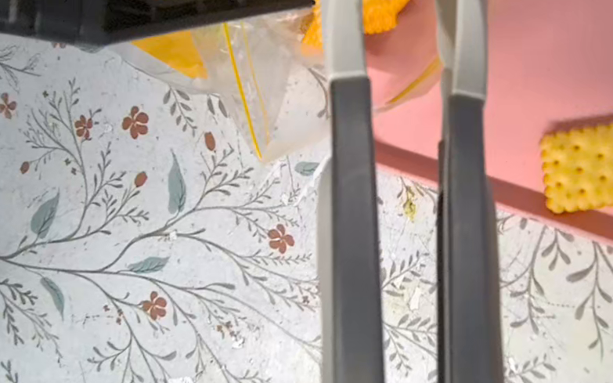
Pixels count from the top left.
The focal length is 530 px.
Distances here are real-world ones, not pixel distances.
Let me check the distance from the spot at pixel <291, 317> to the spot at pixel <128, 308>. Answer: 103 millimetres
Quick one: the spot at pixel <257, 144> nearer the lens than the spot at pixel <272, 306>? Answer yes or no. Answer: yes
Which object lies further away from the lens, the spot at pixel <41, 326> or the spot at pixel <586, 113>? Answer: the spot at pixel <41, 326>
